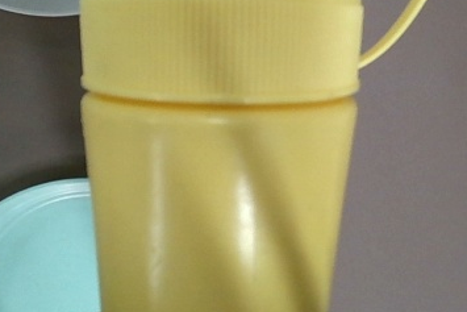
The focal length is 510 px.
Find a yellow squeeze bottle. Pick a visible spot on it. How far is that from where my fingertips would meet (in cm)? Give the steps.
Where the fingertips would meet: at (228, 294), depth ≈ 16.4 cm
Yellow squeeze bottle: at (222, 63), depth ≈ 7.5 cm
Forward = object depth − fingertip depth = 7.5 − 16.4 = -8.9 cm
Right of the fingertips ≈ 0.5 cm
Down from the fingertips ≈ -6.6 cm
Distance = √(forward² + right² + down²) = √((-8.9)² + 0.5² + (-6.6)²) = 11.1 cm
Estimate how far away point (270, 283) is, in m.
0.09
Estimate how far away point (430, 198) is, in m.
0.42
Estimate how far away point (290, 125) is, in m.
0.08
